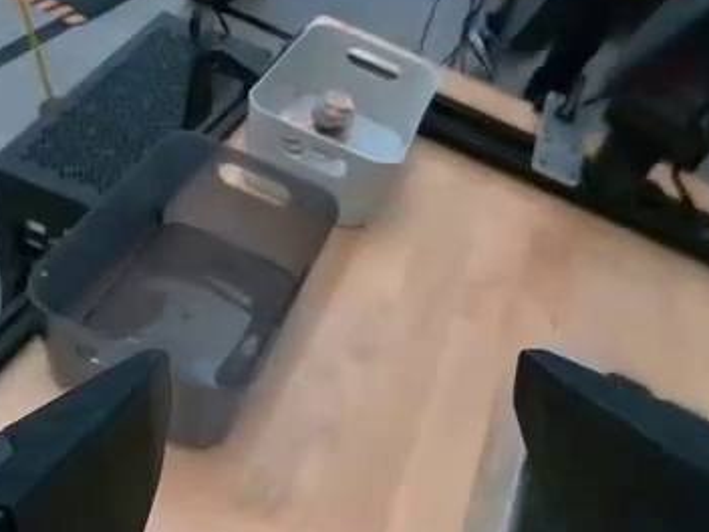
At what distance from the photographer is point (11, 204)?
0.905 metres

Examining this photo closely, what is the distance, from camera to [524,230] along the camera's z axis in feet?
2.168

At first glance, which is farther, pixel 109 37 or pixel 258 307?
pixel 109 37

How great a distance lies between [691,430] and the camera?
7.9 centimetres

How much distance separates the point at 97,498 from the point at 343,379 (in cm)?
39.6

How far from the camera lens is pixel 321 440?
424 millimetres

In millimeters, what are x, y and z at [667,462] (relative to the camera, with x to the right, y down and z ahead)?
(34, 21, 74)

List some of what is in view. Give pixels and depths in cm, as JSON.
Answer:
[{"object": "dark grey bin", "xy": [186, 289], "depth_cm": 47.1}, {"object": "light grey bin", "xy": [377, 97], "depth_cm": 68.8}]

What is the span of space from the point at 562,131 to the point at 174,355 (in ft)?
1.805

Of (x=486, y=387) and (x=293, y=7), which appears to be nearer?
(x=486, y=387)

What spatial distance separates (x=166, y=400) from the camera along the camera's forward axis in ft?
0.334

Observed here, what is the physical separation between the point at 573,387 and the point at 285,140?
17.88 inches

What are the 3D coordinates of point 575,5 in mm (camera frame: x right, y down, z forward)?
(78, -94, 245)

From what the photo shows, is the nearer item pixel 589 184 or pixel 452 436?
pixel 452 436

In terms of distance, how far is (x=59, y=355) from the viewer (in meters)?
0.355

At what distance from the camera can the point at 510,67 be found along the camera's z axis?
210mm

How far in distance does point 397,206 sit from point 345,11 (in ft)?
7.918

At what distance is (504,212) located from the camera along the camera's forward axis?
67.2 cm
